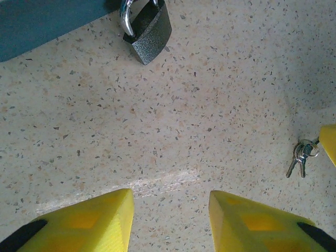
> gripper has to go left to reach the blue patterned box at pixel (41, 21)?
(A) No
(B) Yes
B
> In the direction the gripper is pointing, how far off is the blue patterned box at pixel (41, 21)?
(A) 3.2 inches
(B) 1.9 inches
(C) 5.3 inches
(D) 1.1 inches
D
